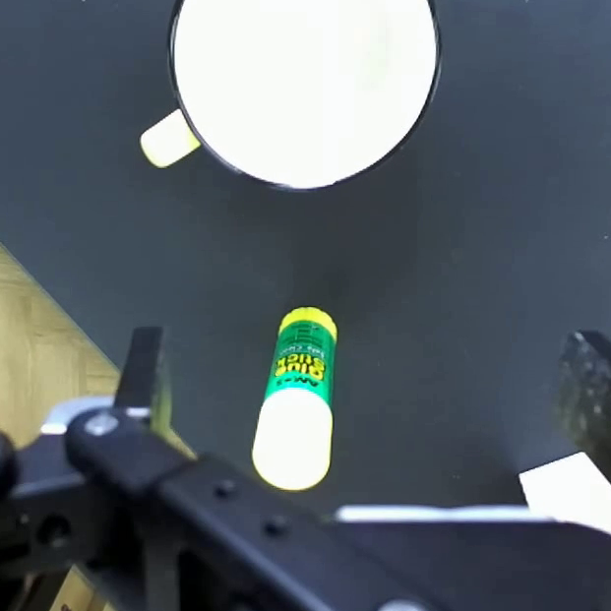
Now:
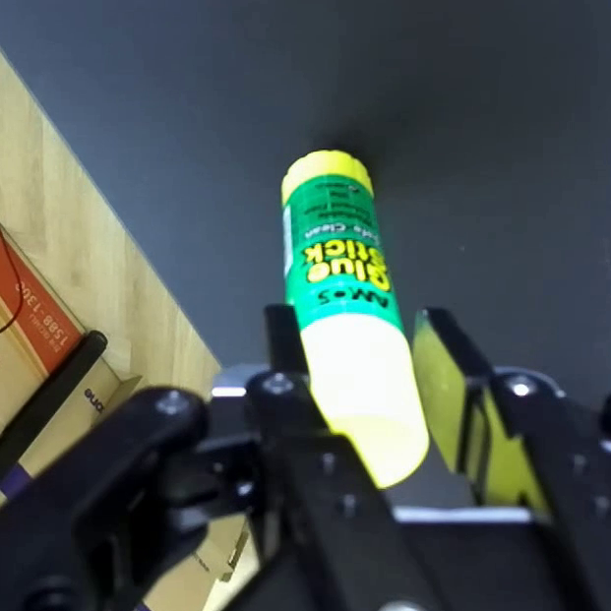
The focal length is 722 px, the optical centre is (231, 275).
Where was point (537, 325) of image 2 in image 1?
[438, 405]
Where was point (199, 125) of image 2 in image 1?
[192, 319]
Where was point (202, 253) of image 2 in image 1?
[205, 407]
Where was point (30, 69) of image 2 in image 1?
[70, 304]
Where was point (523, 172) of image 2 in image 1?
[401, 310]
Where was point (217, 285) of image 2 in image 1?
[219, 428]
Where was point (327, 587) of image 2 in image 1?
on the gripper
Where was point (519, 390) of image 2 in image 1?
moved
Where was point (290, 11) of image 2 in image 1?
[241, 241]
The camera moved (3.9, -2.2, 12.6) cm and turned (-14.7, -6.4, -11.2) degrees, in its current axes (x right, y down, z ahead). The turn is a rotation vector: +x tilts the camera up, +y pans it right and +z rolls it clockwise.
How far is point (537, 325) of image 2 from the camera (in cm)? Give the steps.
In image 1: (438, 405)
Lens distortion: small
Without the rotation = (438, 405) rotated by (14.7, 6.4, 11.2) degrees = (511, 267)
Disparity in y = 267 - 325 = -58 px
Pixels from centre = 267 - 275 = -8 px
Depth = (focal length * move down - pixels from centre * move ahead) / disparity = (722 * (-2.2) - (-8) * 12.6) / (-58) = (-1588.4 - (-100.8)) / (-58) = -1487.6 / (-58) = 25.6 cm
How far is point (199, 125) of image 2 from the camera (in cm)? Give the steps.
In image 1: (192, 319)
Lens distortion: small
Without the rotation = (192, 319) rotated by (14.7, 6.4, 11.2) degrees = (283, 132)
Disparity in x = 283 - 199 = 84 px
Pixels from centre = 283 - 231 = 52 px
Depth = (focal length * move right - pixels from centre * move ahead) / disparity = (722 * 3.9 - 52 * 12.6) / 84 = (2815.8 - 655.2) / 84 = 2160.6 / 84 = 25.7 cm
